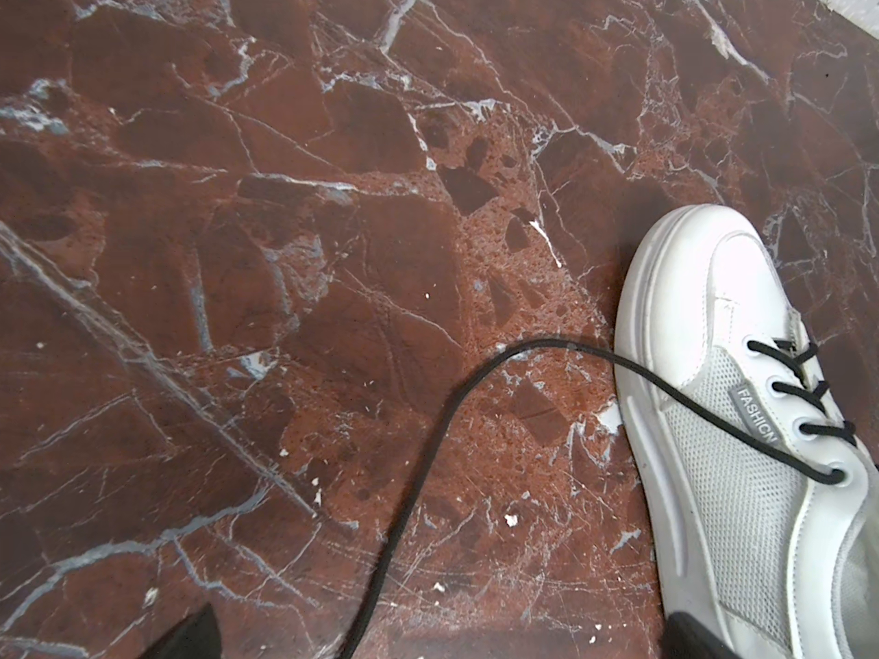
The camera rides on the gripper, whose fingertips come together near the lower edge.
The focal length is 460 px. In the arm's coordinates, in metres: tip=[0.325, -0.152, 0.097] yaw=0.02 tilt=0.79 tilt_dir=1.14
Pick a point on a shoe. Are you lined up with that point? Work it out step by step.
Shoe: at (784, 563)
Where the gripper would land if lowered straight down: (337, 576)
Offset right in the picture ≈ 0.167 m
Offset up in the picture ≈ 0.001 m
Picture right, in the arm's axes = (cos(yaw), sin(yaw)) = (cos(0.02), sin(0.02)) = (1.000, 0.020)
Picture up, in the arm's axes = (-sin(yaw), cos(yaw)) = (-0.020, 1.000)
Move = offset right × picture right + offset up × picture up = 0.167 × (1.000, 0.020) + 0.001 × (-0.020, 1.000) = (0.167, 0.004) m
New position = tip + move = (0.325, -0.152) + (0.167, 0.004) = (0.492, -0.148) m
Distance to move = √(0.167² + 0.004²) = 0.167 m
Lined up (within 0.02 m)? 0.167 ≥ 0.02, so no
